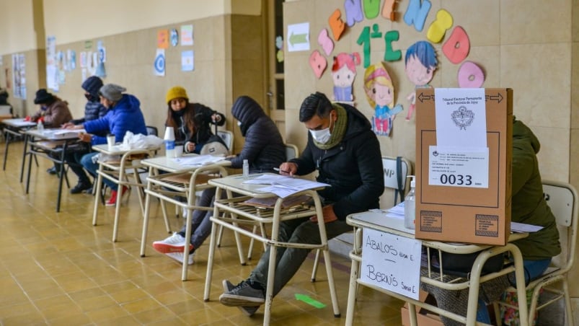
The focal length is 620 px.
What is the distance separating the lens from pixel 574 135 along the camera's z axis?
280 cm

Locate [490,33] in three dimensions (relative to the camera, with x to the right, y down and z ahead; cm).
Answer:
(100, -65, 308)

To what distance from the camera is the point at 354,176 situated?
335cm

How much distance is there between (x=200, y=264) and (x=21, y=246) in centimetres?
154

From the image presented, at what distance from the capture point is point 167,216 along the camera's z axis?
5359mm

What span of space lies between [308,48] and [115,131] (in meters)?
2.29

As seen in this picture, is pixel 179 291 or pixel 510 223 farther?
pixel 179 291

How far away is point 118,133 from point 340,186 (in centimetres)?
300

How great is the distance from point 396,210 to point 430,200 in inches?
17.1

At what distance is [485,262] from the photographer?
2.18 metres

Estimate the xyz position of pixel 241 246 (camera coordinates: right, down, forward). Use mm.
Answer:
(-330, 577, 4277)

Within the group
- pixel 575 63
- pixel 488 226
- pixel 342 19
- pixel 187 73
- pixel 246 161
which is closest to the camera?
pixel 488 226

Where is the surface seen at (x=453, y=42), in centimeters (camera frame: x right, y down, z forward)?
(87, -64, 329)

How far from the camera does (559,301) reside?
2947mm

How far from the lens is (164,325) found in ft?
10.4

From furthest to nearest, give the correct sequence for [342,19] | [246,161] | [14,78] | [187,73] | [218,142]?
[14,78], [187,73], [218,142], [342,19], [246,161]

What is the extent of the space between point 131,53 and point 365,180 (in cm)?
489

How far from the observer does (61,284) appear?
150 inches

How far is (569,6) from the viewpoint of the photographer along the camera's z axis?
2.74 m

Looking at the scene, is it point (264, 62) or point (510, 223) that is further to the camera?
point (264, 62)

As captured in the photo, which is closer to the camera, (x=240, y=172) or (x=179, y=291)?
(x=179, y=291)

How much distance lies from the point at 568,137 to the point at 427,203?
114 centimetres

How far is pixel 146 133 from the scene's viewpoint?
5.94m
